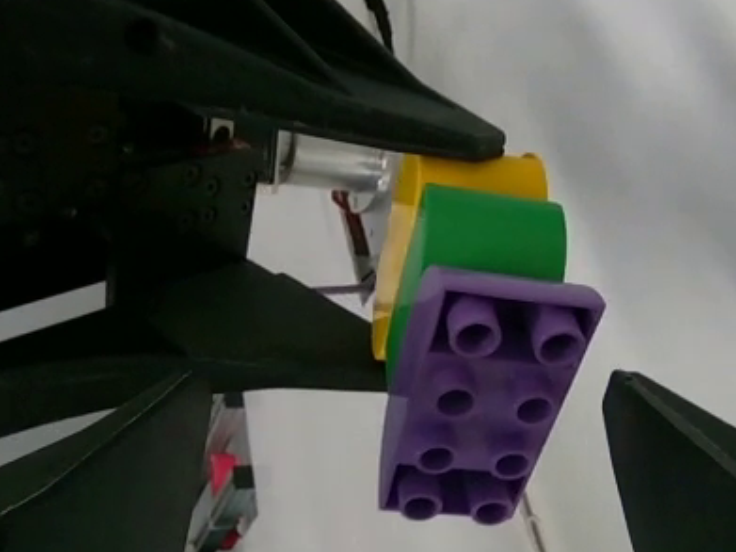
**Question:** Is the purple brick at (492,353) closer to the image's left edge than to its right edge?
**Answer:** no

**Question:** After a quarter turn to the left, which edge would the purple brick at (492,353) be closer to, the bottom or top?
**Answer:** top

